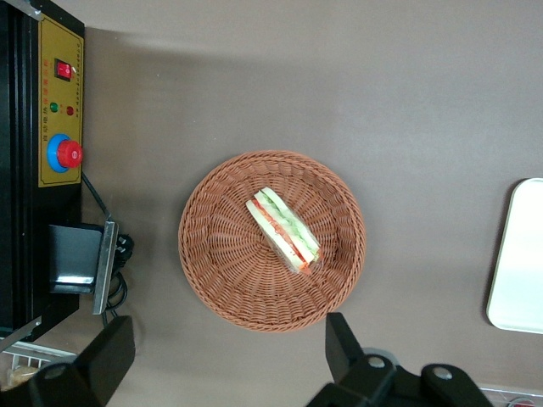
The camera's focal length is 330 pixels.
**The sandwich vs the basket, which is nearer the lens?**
the sandwich

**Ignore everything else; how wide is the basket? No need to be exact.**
29 centimetres

